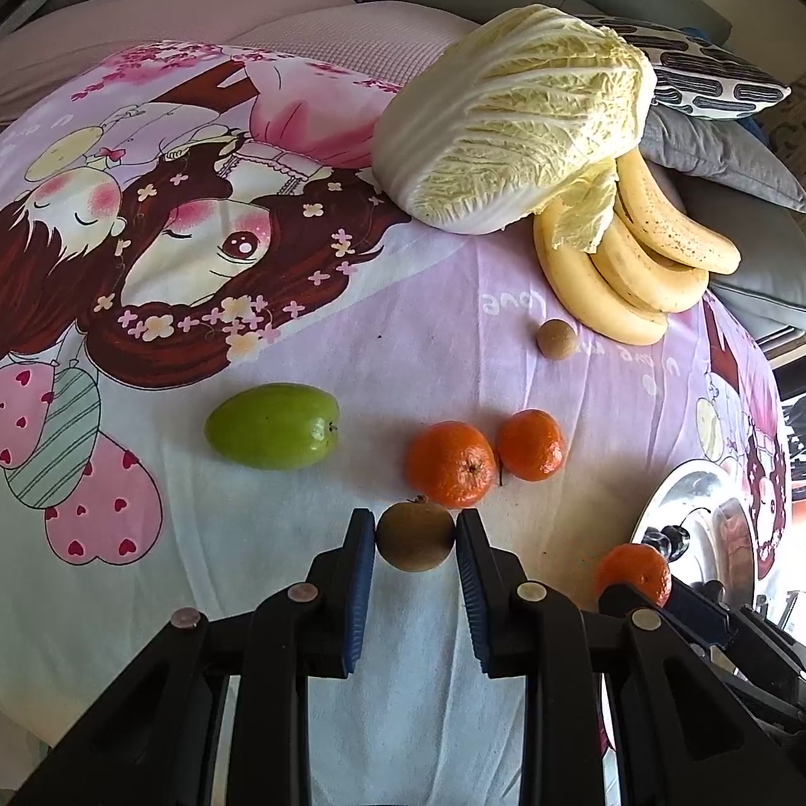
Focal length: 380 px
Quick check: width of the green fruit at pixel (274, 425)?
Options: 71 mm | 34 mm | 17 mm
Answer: 34 mm
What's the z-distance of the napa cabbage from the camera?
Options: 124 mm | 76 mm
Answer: 124 mm
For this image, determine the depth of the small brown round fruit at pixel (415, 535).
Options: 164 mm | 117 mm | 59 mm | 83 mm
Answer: 117 mm
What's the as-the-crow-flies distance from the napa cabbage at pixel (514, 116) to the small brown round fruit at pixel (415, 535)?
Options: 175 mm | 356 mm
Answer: 175 mm
